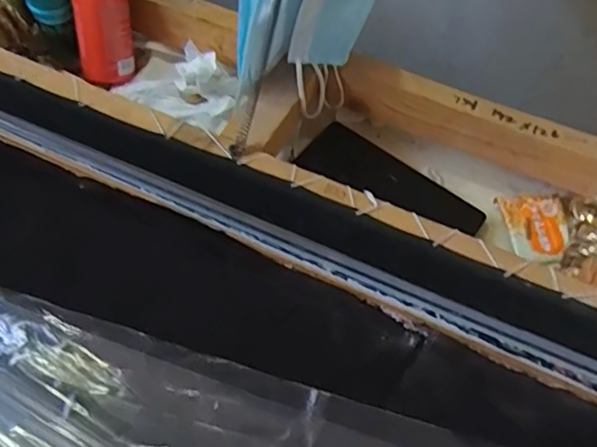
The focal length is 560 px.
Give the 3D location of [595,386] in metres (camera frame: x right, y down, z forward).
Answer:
(0.212, 0.117, 0.405)

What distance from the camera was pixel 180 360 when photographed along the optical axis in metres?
0.402

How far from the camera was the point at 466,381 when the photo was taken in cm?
41.9

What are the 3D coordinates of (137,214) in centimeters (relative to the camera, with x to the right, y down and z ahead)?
(-14.2, -0.8, 48.7)

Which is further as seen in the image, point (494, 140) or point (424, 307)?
point (494, 140)

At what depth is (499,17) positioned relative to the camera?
0.655 metres

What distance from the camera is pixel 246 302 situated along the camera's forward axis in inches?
17.98

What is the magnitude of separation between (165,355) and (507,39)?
0.546 meters

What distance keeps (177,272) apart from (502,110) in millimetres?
307

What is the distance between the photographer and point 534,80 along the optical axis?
720 millimetres

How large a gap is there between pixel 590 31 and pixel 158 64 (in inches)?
18.84

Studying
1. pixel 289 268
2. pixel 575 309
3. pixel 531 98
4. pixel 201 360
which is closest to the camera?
pixel 575 309

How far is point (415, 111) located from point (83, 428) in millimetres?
365

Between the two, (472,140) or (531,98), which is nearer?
(472,140)

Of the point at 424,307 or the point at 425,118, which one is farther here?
the point at 425,118

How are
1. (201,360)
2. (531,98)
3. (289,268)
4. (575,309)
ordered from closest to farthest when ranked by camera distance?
(575,309) → (201,360) → (289,268) → (531,98)

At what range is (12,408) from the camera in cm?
38.6

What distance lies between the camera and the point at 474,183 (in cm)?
49.7

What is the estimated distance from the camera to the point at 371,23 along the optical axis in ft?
2.337

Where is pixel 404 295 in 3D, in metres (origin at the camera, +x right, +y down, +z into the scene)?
(0.082, 0.055, 0.431)

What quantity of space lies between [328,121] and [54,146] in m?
0.255

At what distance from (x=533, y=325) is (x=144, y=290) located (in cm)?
30.9

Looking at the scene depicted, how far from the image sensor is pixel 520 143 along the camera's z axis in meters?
0.464
